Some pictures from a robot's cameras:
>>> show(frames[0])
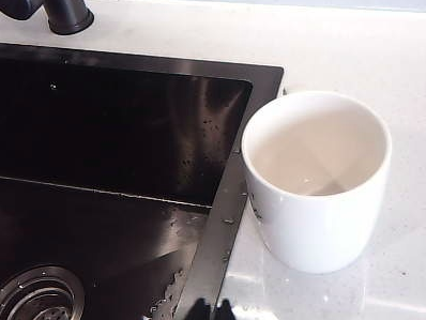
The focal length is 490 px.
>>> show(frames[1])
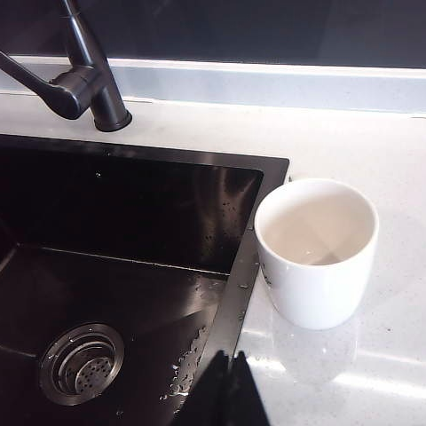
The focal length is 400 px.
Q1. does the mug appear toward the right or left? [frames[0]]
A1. right

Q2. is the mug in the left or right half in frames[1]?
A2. right

